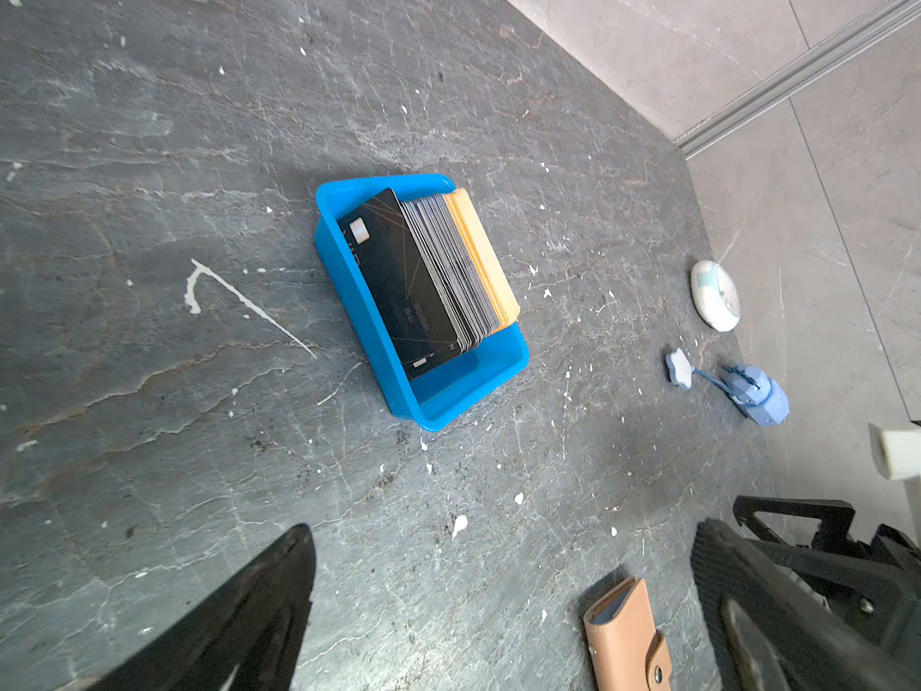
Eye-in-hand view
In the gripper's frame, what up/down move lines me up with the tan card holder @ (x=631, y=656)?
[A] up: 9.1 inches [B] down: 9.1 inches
B
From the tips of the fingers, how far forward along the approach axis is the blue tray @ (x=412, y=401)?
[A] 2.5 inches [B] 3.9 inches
B
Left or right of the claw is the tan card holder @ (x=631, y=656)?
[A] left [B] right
B
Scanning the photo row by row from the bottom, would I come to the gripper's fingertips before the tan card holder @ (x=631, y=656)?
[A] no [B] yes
A
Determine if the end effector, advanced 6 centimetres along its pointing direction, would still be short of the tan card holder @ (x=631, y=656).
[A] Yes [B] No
A
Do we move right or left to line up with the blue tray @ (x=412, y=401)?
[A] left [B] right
A
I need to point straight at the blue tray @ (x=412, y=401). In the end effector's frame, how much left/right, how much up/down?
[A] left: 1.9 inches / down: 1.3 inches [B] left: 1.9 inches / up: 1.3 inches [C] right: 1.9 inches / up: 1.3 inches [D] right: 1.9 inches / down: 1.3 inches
A
